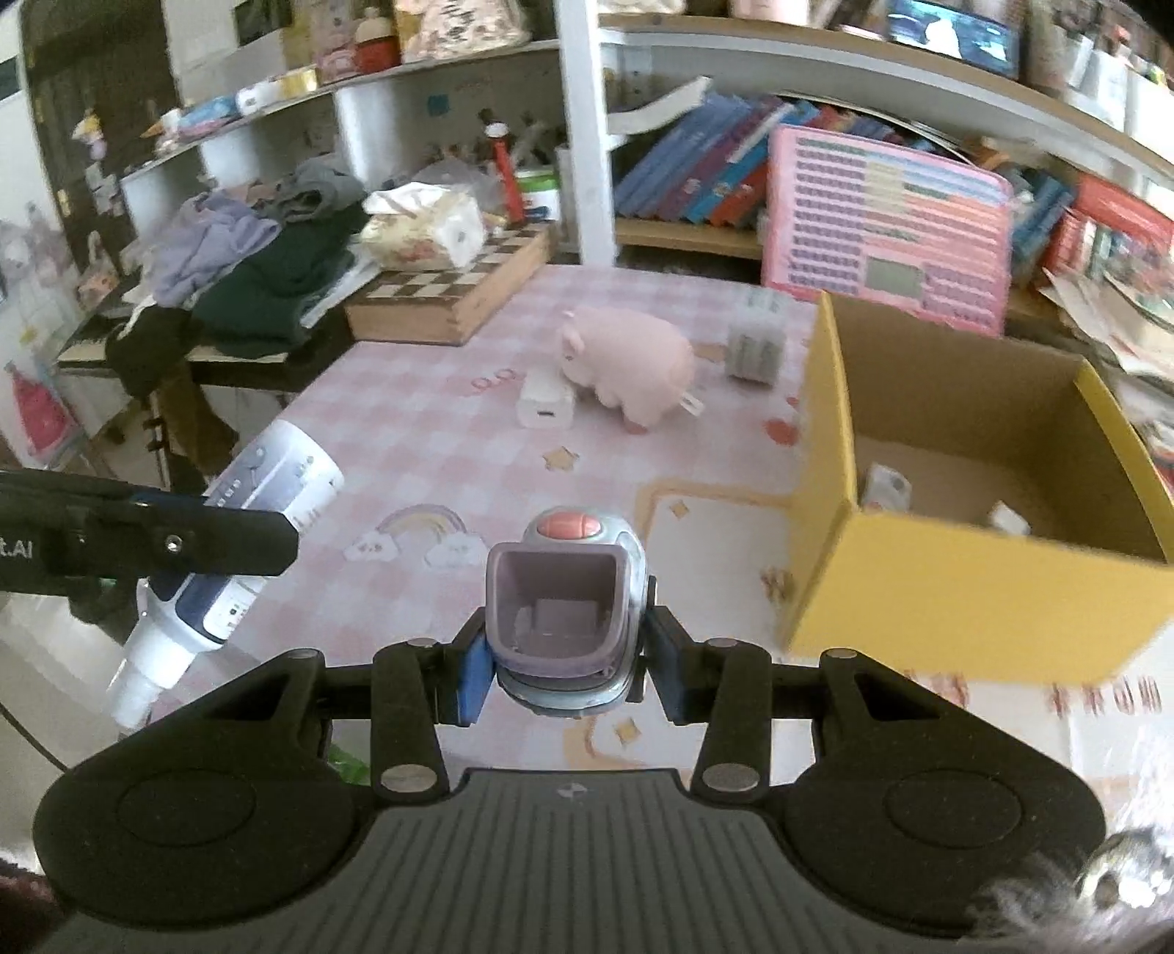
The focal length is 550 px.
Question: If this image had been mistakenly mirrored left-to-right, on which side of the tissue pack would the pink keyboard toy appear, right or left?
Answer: left

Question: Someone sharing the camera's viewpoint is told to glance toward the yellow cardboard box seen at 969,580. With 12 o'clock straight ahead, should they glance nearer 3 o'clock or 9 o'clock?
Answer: 3 o'clock

